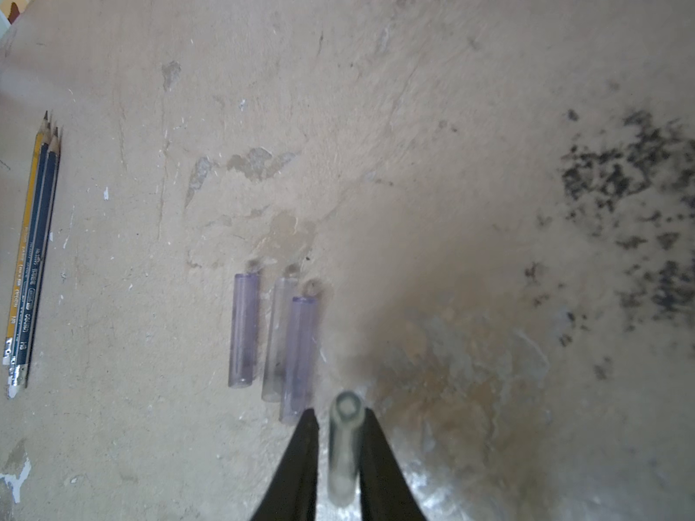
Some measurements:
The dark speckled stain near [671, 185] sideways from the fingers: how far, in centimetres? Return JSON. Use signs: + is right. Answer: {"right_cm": 9.4}
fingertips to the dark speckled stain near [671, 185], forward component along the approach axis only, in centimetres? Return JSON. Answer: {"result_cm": 2.0}
